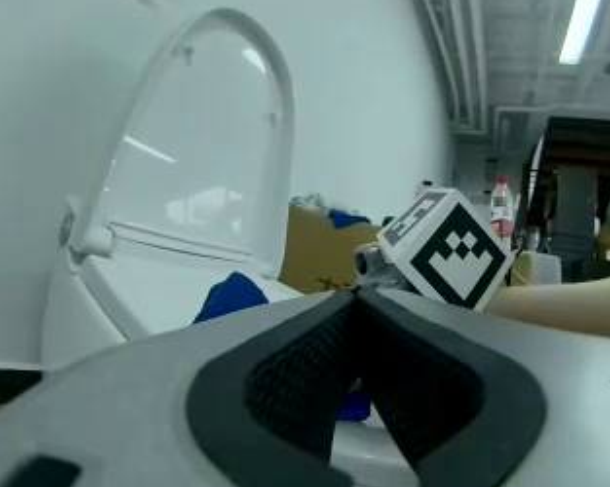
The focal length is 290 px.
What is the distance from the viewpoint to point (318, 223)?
3.177 ft

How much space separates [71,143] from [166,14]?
0.36 metres

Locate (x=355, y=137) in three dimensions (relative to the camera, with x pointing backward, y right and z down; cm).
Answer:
(-139.0, 25.1, -52.3)

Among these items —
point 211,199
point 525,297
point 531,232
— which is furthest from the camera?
point 531,232

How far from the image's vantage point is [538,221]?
11.377 feet

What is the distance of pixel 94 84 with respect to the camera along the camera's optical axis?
0.47 meters

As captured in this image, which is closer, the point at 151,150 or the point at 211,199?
the point at 151,150

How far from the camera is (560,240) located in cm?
264.4

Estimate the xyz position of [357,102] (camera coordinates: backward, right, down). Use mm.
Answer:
(-1324, 257, -692)

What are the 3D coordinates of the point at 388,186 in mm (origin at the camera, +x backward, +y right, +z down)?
(-1916, 564, -371)

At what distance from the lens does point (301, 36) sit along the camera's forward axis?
2.866 ft

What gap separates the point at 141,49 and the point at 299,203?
2.380 feet

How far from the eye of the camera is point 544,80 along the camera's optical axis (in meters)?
2.26

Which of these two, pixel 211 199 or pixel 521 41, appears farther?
pixel 521 41

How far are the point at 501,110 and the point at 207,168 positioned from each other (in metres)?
3.76

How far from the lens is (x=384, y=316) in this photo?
3.78 inches

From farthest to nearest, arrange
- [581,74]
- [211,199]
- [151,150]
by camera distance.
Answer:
1. [581,74]
2. [211,199]
3. [151,150]

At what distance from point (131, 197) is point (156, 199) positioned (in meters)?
0.04

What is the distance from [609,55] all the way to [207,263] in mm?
3393

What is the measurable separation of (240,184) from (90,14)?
470mm

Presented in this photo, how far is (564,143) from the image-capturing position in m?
2.91

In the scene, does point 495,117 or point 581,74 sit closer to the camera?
point 581,74

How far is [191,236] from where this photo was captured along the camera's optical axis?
0.53 m
